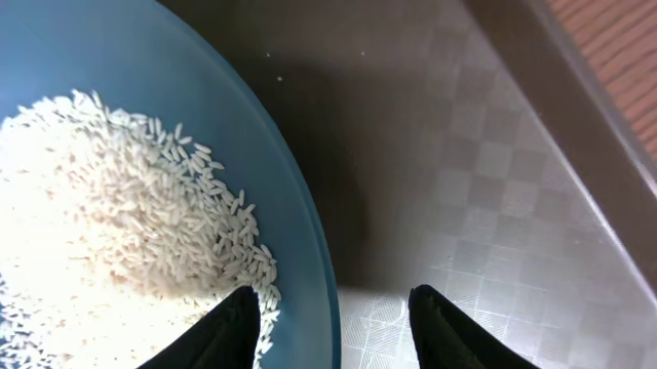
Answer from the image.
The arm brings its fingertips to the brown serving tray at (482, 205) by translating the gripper six centimetres right, one centimetre up and four centimetres forward.
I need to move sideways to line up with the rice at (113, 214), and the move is eight centimetres left.
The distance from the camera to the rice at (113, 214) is thirteen centimetres.
